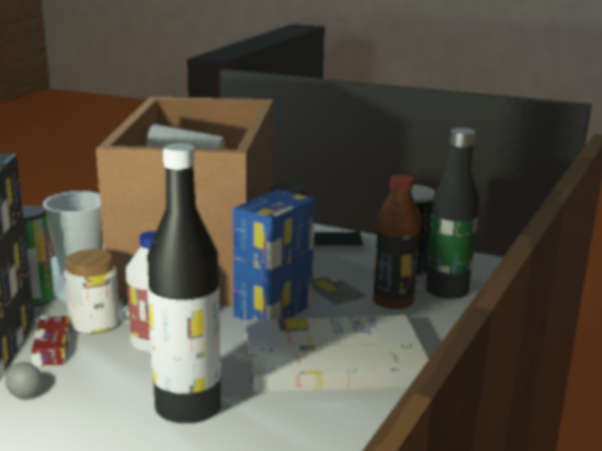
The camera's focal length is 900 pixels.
How much further away from here is the spot at pixel column 369, row 207 than the ball located at column 24, row 380? Reply in plain English.
It's 78.1 centimeters deeper.
What's the depth of the book located at column 333, row 353 in this frame? Reply in plain English.
Depth: 108.5 centimeters.
Depth reading at the box located at column 52, row 341? Reply in plain English.
108.5 centimeters.
Estimate the camera's range to the spot at pixel column 153, row 118. Reply in plain English.
The spot at pixel column 153, row 118 sits about 143.1 centimeters away.
How far is the bottle located at column 184, row 300 from where the picture was taken? Reply in plain English.
Close to 91.5 centimeters.
Which is closest to the camera between the spot at pixel column 231, row 220 and the spot at pixel column 352, row 235? Reply in plain English.
The spot at pixel column 231, row 220 is the nearer one.
